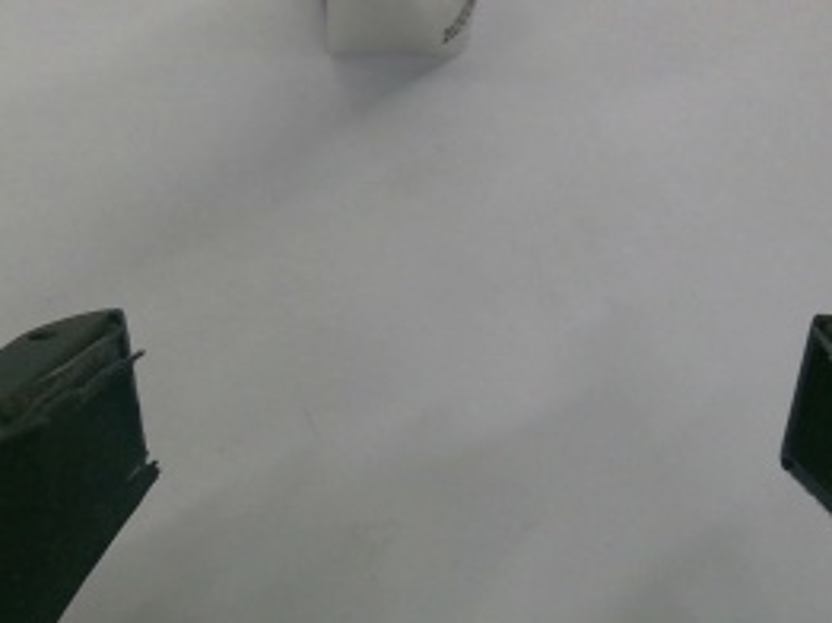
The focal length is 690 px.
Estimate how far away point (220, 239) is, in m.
0.15
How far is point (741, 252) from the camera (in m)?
0.16
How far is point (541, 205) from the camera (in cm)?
16.5
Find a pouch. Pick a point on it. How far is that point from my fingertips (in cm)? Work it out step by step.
Where the fingertips would meet: at (480, 369), depth ≈ 11.2 cm
Pouch: at (401, 11), depth ≈ 17.1 cm
Ahead = object depth - fingertip depth = 17.1 - 11.2 = 5.9 cm
Right of the fingertips ≈ -1.4 cm
Down from the fingertips ≈ -8.8 cm
Distance = √(ahead² + right² + down²) = √(5.9² + (-1.4)² + (-8.8)²) = 10.7 cm
